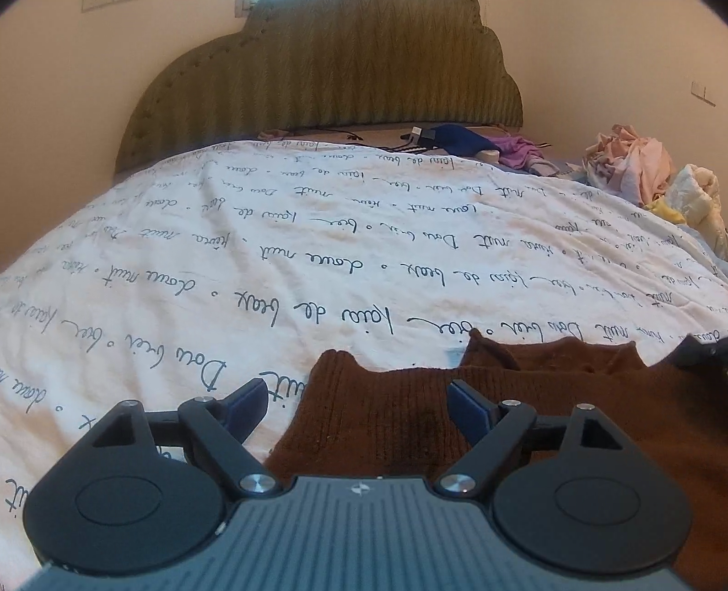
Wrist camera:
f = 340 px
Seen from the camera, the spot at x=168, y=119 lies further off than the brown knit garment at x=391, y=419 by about 50.0 cm.
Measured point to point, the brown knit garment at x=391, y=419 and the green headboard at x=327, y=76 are 103.7 cm apart.
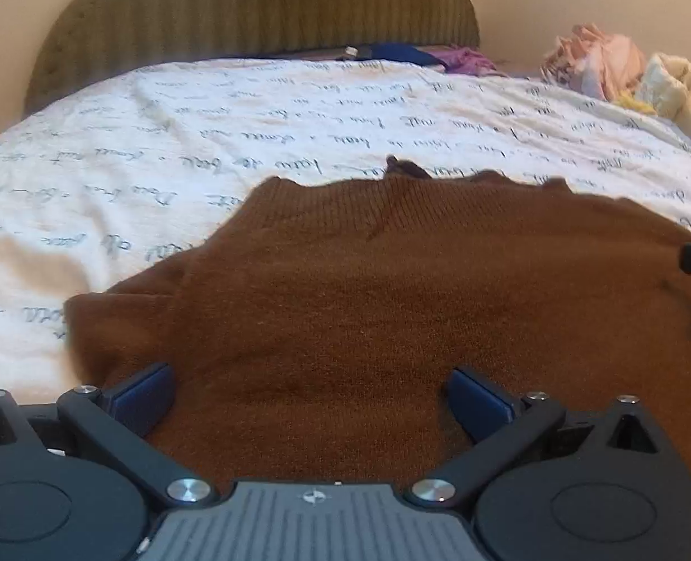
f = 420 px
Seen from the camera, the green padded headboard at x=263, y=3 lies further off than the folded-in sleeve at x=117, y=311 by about 81.7 cm.
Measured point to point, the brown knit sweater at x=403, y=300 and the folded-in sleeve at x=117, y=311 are 12.6 cm apart.
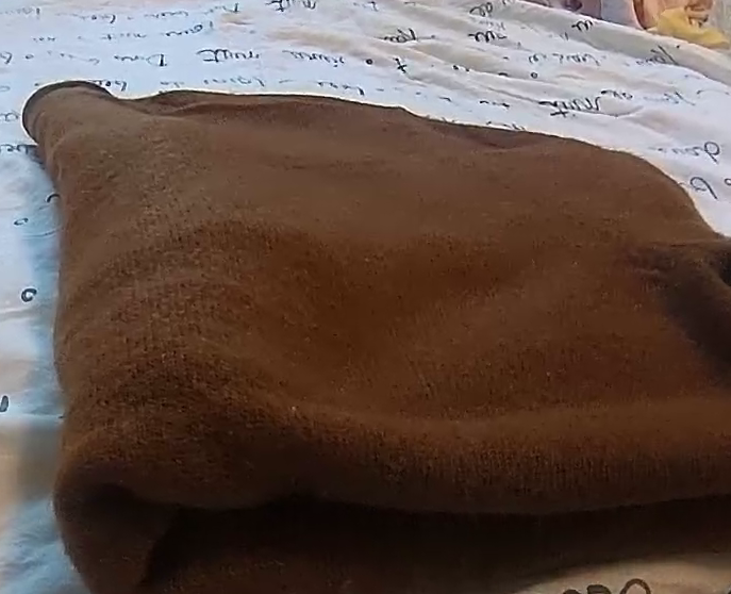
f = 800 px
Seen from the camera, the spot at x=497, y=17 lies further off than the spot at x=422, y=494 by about 61.4 cm.
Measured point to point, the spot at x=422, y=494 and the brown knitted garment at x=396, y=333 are 4.3 cm apart.
